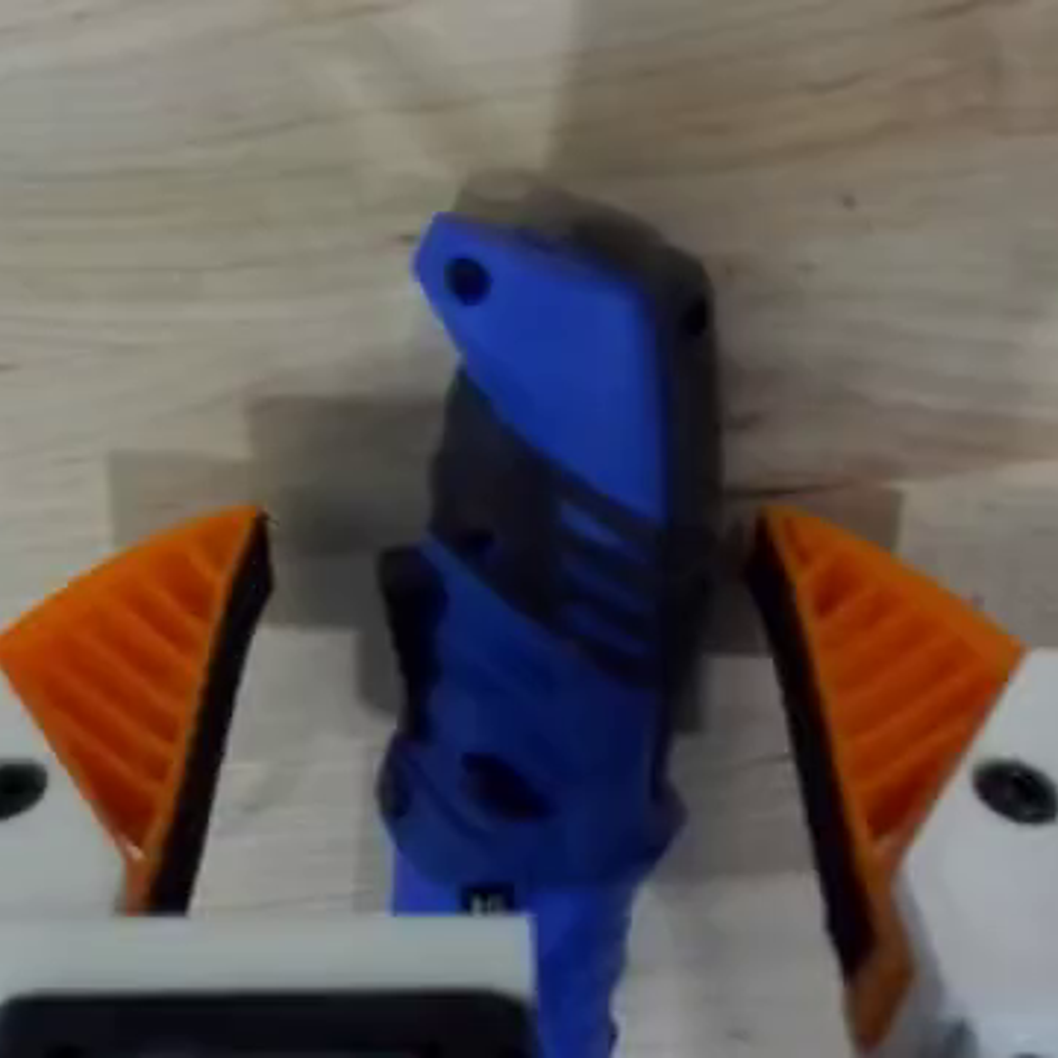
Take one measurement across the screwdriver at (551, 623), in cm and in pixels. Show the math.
True span ≈ 5.2 cm
Opposite edges: (390, 605), (700, 640)
Span in the image = √((700 - 390)² + (640 - 605)²) = 312 px
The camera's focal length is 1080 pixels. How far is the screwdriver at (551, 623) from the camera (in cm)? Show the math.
Depth = focal length × true span / span in the image = 1080 × 5.2 / 312 = 18.0 cm
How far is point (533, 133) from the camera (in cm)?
18.0
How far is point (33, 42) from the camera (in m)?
0.178
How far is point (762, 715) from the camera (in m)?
0.224
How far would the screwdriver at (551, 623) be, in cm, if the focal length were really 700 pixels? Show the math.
Depth = focal length × true span / span in the image = 700 × 5.2 / 312 = 11.7 cm
